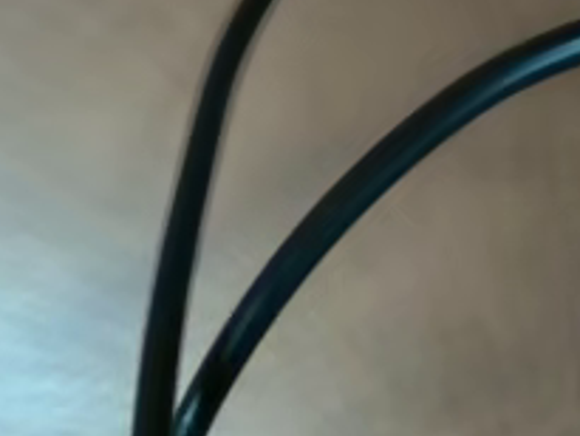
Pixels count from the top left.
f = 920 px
Along the camera's viewing axis, the spot at (80, 327) is 5.4 inches out.
The distance between the camera and the spot at (106, 349) comes out to 5.4 inches.
Seen from the camera, the spot at (485, 131) lies at a depth of 4.7 inches.
From where the picture was taken, the spot at (270, 89) is about 5.0 inches away.
The spot at (536, 270) lies at a distance from the spot at (485, 131) of about 0.7 inches.
distance from the spot at (168, 55) to the spot at (270, 89) is roughly 0.6 inches
